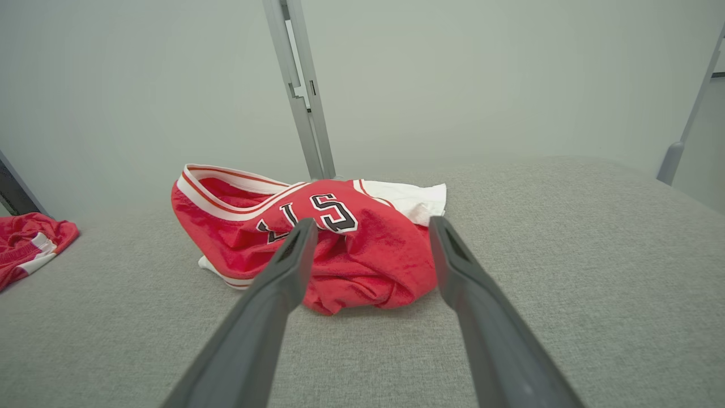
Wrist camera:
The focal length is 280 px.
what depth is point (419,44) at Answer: 634 mm.
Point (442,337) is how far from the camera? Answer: 209 mm.
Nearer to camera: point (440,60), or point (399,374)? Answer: Point (399,374).
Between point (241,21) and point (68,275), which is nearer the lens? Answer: Point (68,275).
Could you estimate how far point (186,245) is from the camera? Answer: 355 mm.
